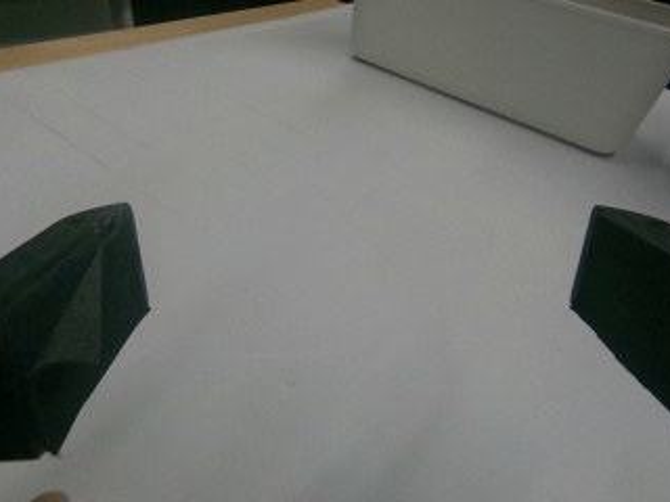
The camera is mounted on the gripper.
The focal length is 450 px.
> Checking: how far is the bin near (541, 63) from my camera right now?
~424 mm.
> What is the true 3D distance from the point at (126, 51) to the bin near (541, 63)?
~442 mm.
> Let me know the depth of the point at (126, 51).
~511 mm.
